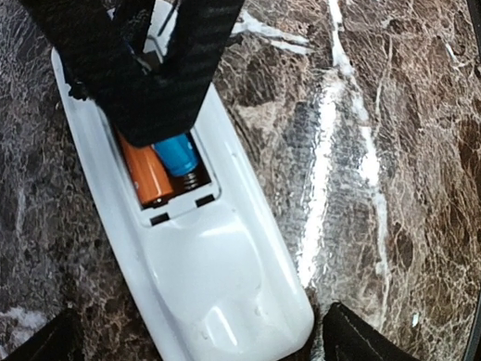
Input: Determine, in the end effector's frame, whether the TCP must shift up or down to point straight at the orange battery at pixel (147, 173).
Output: up
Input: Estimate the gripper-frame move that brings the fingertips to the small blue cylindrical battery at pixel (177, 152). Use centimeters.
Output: 0.8 cm to the left, 5.2 cm up, 1.9 cm forward
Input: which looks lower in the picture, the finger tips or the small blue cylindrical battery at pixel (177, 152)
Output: the finger tips
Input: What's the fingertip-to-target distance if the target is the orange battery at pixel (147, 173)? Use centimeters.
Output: 5.3 cm
